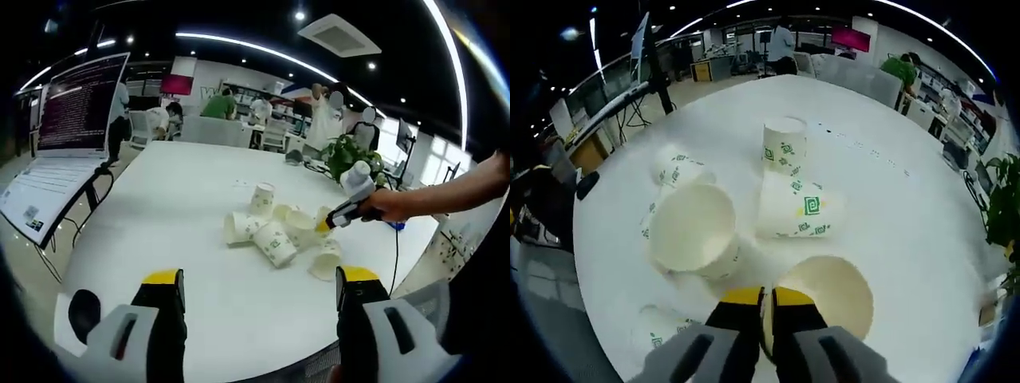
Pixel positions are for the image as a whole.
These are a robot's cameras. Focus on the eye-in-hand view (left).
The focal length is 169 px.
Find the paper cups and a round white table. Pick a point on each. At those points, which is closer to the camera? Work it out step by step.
Paper cups: pixel (278, 232), depth ≈ 35.0 cm
Round white table: pixel (183, 207), depth ≈ 44.5 cm
Depths: 35.0 < 44.5
Answer: paper cups
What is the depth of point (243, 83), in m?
4.36
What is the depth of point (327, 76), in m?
3.68
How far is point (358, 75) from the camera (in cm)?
306.6
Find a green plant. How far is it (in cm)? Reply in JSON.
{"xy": [344, 151], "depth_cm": 77.4}
